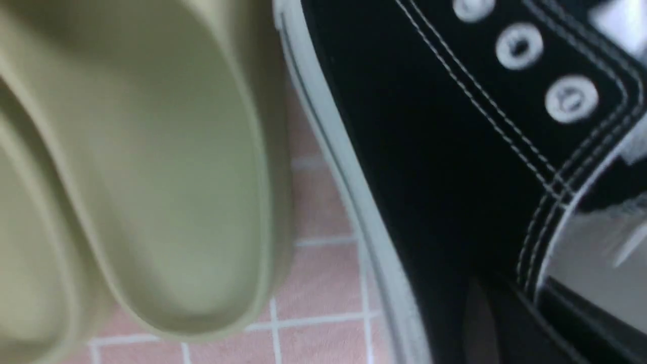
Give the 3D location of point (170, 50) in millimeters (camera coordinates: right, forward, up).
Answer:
(-69, 205, 61)

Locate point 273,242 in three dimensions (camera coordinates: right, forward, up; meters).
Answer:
(-0.023, 0.204, -0.025)

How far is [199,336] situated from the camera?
212 millimetres

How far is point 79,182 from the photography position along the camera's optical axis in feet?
0.644

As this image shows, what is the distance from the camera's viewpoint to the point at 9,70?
6.72 inches

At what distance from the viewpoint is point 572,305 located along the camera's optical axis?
0.098 metres

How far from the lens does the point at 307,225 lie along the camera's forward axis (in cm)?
23.3

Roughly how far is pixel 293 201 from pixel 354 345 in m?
0.082

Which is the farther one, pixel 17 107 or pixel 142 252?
pixel 142 252

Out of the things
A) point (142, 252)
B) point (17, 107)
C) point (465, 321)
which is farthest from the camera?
point (142, 252)

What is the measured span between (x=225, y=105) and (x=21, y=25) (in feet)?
0.269

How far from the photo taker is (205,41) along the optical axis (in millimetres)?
198

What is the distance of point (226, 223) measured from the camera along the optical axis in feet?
0.705

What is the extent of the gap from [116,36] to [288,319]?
0.159m

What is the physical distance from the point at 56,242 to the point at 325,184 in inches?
4.88

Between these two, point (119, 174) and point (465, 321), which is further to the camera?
point (119, 174)

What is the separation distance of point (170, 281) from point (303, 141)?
93 millimetres

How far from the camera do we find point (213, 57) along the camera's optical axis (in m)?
0.198

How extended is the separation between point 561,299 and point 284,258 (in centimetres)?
14.2

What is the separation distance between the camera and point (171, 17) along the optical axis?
0.202 meters

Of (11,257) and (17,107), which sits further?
(11,257)

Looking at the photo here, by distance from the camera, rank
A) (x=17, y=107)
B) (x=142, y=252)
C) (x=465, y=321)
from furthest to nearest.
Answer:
(x=142, y=252) → (x=17, y=107) → (x=465, y=321)

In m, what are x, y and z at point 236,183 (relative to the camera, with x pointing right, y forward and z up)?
(-0.041, 0.210, 0.002)
